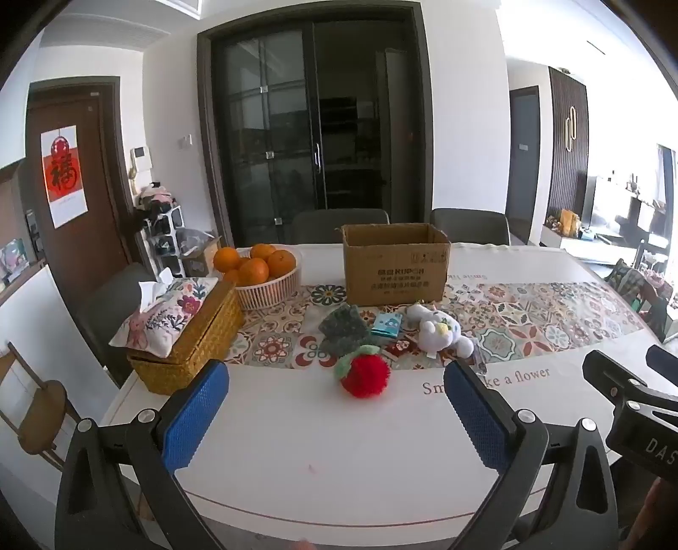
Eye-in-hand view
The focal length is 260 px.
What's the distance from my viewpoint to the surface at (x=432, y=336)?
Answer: 42.3 cm
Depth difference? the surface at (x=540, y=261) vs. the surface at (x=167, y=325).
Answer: 39.7 cm
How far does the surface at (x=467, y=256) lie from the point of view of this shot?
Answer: 80.7 cm
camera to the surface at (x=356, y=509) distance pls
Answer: 23.3 cm
